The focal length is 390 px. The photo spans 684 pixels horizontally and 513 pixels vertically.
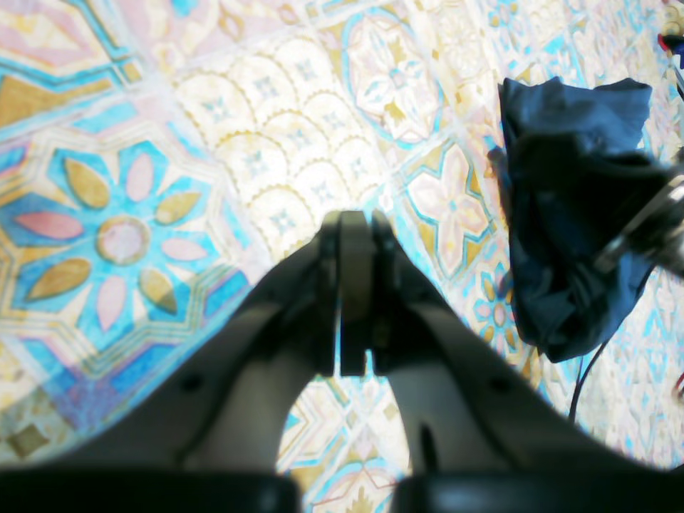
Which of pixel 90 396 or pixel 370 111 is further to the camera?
pixel 370 111

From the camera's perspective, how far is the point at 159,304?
14.7cm

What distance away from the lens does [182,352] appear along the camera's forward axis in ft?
0.490

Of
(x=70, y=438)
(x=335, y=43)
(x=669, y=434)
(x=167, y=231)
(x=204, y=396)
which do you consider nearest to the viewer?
(x=204, y=396)

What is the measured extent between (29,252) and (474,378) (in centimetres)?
13.8

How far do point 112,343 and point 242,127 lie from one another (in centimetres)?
10.2

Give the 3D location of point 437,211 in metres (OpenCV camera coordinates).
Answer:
(0.063, -0.029, 0.250)

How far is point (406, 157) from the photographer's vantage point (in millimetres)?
238

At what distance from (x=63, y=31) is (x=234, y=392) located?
0.491 ft

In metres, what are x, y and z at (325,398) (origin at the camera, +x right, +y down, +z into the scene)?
(-0.007, 0.068, 0.185)

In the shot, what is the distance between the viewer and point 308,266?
0.314ft

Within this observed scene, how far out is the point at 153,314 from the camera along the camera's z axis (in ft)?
0.477

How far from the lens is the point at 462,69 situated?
0.286 m

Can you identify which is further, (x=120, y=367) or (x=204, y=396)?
(x=120, y=367)

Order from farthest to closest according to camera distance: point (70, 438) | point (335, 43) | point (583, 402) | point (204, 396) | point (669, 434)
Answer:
point (669, 434) → point (583, 402) → point (335, 43) → point (70, 438) → point (204, 396)

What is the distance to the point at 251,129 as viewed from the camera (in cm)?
17.8

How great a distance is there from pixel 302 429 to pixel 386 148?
0.519 feet

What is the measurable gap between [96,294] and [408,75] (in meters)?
0.214

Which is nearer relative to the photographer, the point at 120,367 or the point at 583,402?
the point at 120,367

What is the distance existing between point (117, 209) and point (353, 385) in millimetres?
130

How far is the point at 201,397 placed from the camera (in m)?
0.061

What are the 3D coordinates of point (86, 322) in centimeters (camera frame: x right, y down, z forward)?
(-8.6, 2.2, 13.3)

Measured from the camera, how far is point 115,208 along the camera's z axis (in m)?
0.142
